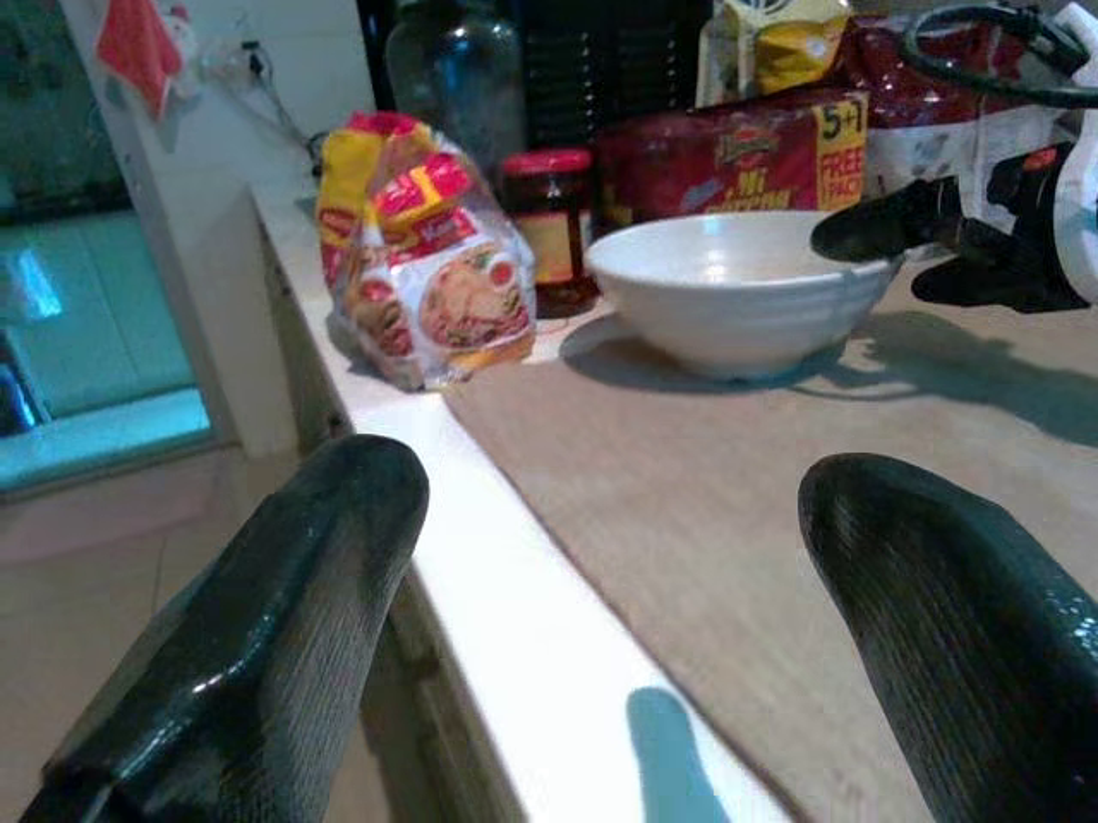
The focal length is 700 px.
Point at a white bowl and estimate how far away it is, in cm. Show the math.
Pixel: (764, 312)
Edges: (611, 300), (883, 291)
Size in pixels = √((883 − 611)² + (300 − 291)²) = 272 px
Physical size ≈ 12.4 cm
Depth = focal length × physical size ÷ size in pixels = 700 × 12.4 ÷ 272 = 31.9 cm
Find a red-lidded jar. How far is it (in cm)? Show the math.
Pixel: (546, 184)
Edges: (546, 149), (554, 316)
Size in pixels = √((554 − 546)² + (316 − 149)²) = 167 px
Physical size ≈ 10.9 cm
Depth = focal length × physical size ÷ size in pixels = 700 × 10.9 ÷ 167 = 45.7 cm
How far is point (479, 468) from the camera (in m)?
0.309
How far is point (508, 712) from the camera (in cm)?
18.9
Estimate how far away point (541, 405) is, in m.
0.357
